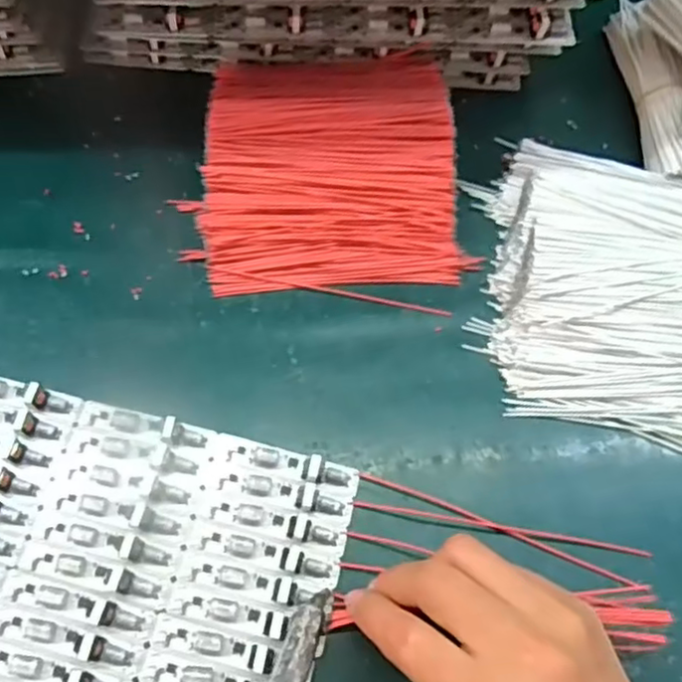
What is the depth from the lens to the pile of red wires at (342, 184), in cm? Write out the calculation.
Opposite edges: (170, 202), (454, 200)
Real size across the line of sight ≈ 17.2 cm
Size in the image = √((454 − 170)² + (202 − 200)²) = 284 px
Focal length ≈ 650 px
Distance from the camera = focal length × real size / size in the image = 650 × 17.2 / 284 = 39.4 cm
